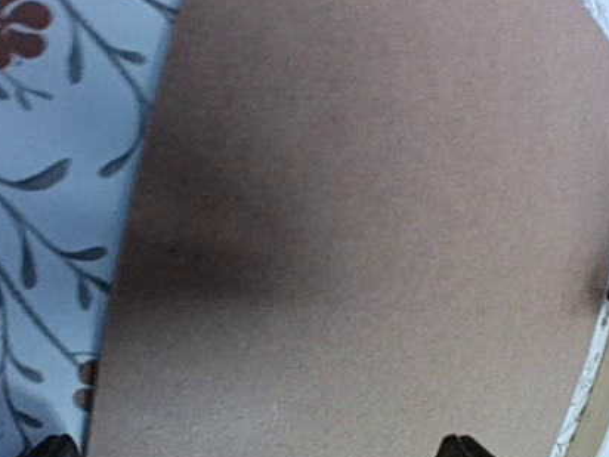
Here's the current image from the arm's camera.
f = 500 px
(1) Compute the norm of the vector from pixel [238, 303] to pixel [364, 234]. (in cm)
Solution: approximately 4.0 cm
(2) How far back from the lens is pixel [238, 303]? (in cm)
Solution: approximately 11.4 cm
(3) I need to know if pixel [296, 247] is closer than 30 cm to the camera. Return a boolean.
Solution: true
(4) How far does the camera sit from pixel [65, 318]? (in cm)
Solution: approximately 8.9 cm
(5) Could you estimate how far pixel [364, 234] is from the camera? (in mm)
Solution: approximately 135 mm
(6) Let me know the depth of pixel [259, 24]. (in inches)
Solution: approximately 4.1 in
